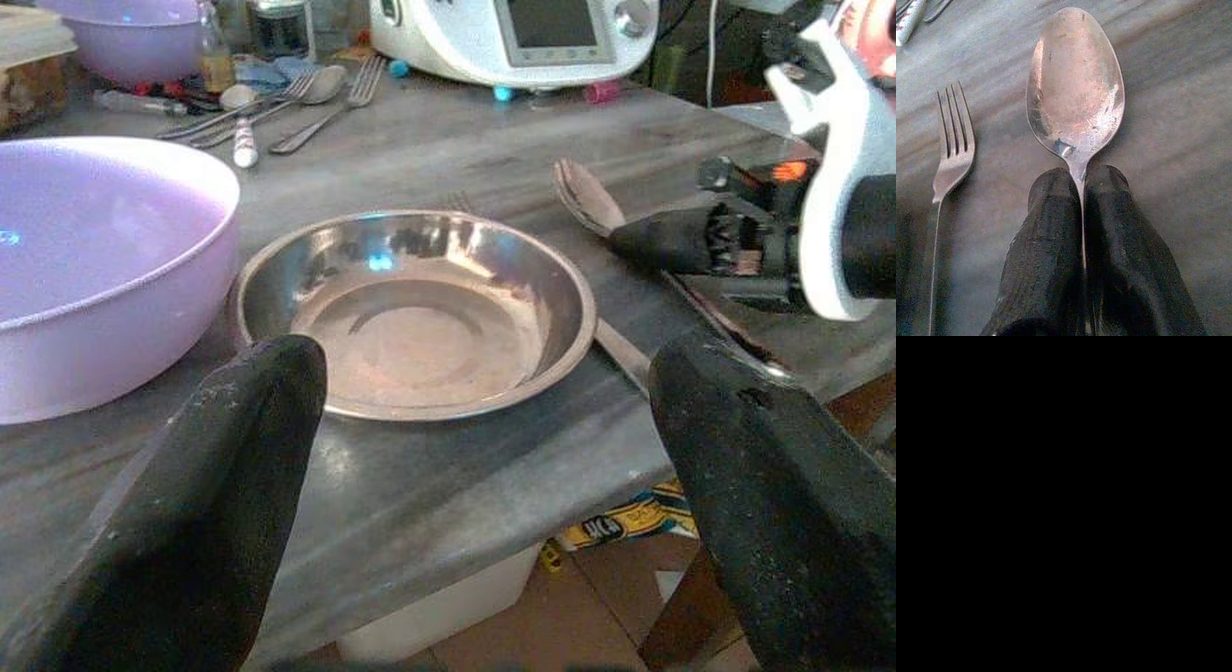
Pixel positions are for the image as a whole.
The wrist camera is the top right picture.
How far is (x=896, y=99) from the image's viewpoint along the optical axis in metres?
0.200

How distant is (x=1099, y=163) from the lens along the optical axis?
11.0 cm

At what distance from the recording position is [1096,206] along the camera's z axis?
3.28 inches

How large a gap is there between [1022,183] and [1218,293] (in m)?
0.074

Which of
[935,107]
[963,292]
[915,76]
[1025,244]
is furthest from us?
[915,76]

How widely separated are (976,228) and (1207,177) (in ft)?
0.281

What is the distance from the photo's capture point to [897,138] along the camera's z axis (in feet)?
0.562

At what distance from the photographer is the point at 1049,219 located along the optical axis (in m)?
0.069

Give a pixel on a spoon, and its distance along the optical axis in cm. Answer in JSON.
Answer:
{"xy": [1075, 88], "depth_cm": 11.5}

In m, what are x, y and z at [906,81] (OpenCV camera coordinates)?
(-0.119, -0.065, 0.208)

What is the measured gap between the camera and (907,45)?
242 mm

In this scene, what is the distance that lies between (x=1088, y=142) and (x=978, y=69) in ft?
0.326

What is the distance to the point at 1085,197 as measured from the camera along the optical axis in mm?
98

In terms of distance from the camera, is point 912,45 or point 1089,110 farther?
point 912,45

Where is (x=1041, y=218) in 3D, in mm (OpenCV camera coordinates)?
(-6, 12, 69)

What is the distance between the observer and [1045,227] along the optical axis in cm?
6.6

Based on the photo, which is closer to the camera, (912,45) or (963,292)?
(963,292)

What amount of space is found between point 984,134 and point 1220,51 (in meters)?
0.107
